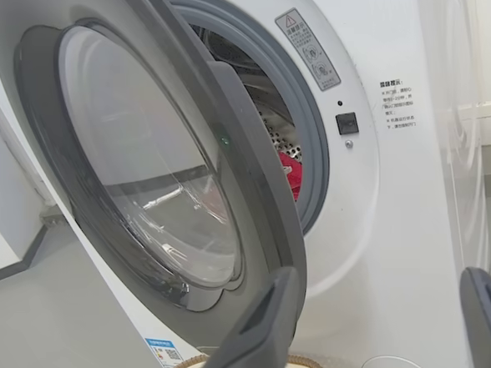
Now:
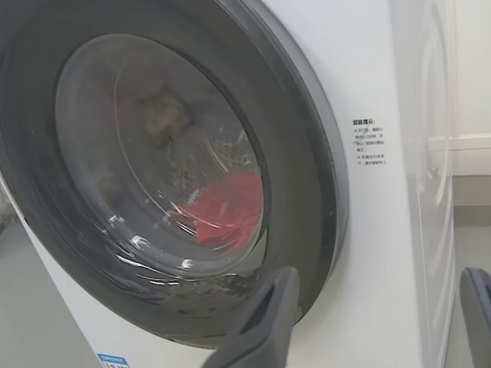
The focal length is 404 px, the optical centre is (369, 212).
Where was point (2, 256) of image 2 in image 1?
[47, 256]
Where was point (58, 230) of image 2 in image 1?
[97, 221]
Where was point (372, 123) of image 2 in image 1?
[399, 84]
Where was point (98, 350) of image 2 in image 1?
[146, 335]
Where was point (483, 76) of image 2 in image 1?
out of view
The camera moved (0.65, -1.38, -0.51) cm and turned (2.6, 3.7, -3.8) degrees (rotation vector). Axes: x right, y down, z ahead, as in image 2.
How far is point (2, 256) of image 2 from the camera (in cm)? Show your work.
In image 1: (47, 256)
Lens distortion: too large to triangulate
Estimated depth ≈ 134.6 cm
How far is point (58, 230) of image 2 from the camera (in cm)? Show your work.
In image 1: (97, 221)
Lens distortion: too large to triangulate
Estimated depth ≈ 50.5 cm
